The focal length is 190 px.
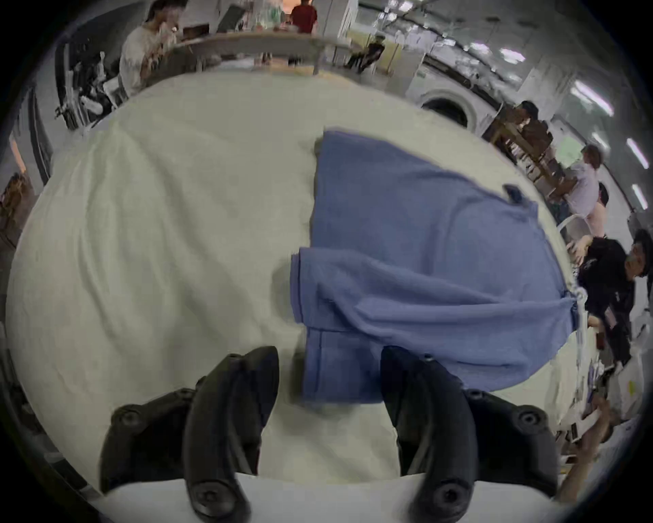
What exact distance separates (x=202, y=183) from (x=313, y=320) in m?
0.158

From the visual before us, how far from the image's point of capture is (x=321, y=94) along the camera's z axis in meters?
0.324

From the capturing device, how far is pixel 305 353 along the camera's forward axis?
4.33 inches

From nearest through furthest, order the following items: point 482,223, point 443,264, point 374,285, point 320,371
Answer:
point 320,371 → point 374,285 → point 443,264 → point 482,223

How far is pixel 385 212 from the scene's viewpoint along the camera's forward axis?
0.173 m

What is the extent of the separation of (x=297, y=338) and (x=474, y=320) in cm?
16.0

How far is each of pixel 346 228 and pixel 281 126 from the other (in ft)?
0.605

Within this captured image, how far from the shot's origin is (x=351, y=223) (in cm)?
16.0

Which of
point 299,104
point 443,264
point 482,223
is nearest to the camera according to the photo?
point 443,264

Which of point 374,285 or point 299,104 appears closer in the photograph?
point 374,285

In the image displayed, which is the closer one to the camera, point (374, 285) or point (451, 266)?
point (374, 285)

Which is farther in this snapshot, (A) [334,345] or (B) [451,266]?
(B) [451,266]

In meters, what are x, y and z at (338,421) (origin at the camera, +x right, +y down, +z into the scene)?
(0.007, 0.102, 0.097)

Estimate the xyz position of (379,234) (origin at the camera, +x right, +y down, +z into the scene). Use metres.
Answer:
(0.044, -0.024, 0.160)

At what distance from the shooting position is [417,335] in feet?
0.437

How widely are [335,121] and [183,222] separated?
0.263 m

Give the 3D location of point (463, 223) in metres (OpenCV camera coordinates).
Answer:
(0.167, -0.047, 0.197)

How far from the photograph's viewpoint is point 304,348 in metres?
0.113

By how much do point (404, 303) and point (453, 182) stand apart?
217 millimetres

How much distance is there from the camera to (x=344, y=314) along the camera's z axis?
0.404 ft

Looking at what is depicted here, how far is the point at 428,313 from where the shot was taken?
13.4 cm

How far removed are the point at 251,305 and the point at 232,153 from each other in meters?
0.167

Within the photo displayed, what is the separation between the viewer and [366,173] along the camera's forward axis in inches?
7.54
